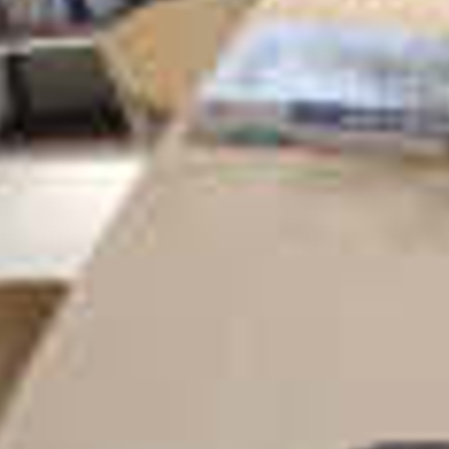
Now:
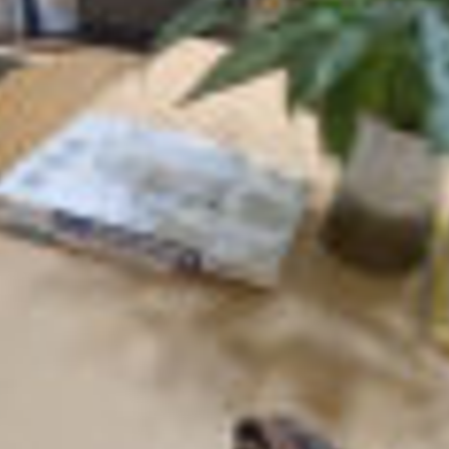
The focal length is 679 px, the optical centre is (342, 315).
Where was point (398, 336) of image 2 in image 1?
out of view
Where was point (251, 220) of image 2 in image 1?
out of view
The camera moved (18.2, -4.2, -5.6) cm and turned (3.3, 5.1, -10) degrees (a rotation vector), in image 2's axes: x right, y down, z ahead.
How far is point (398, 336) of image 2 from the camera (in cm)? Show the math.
In image 1: out of view, so can't triangulate
Estimated depth: about 52.8 cm
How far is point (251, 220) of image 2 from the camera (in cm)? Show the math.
In image 1: out of view, so can't triangulate
Estimated depth: about 55.7 cm
